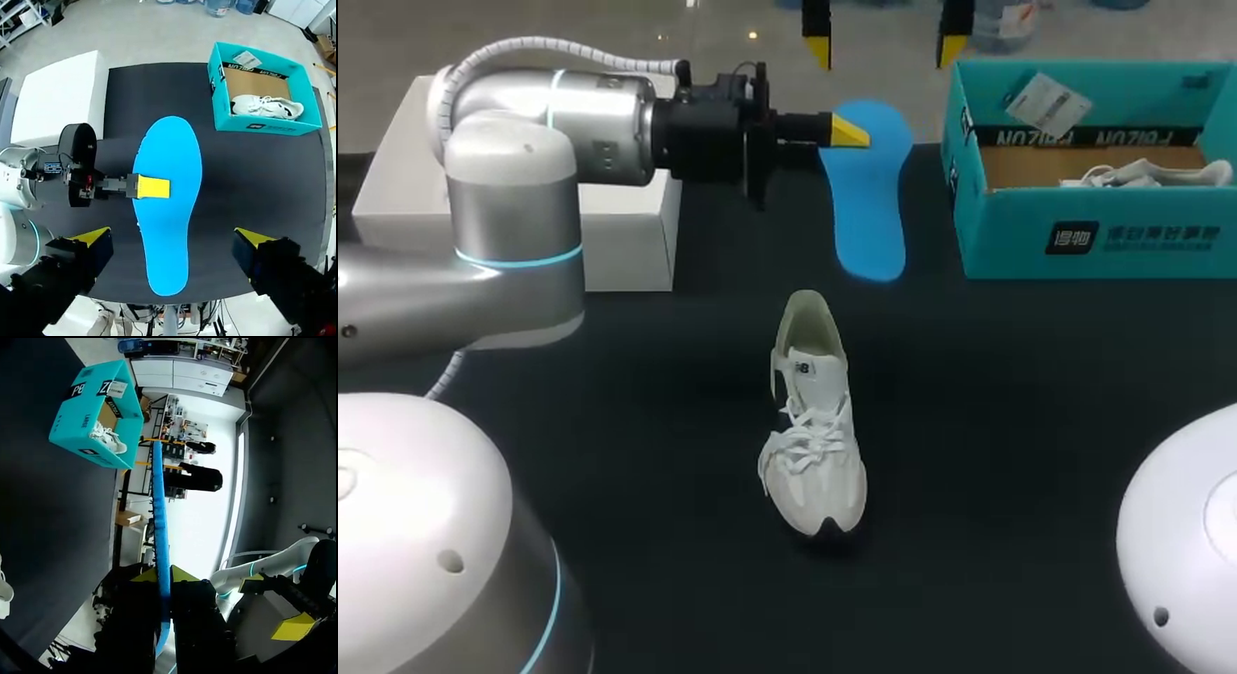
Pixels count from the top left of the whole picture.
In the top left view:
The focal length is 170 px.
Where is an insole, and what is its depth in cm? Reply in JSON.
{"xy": [168, 204], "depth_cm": 20.2}
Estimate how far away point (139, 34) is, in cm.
141.0
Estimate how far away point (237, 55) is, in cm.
49.4
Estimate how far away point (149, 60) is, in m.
1.39
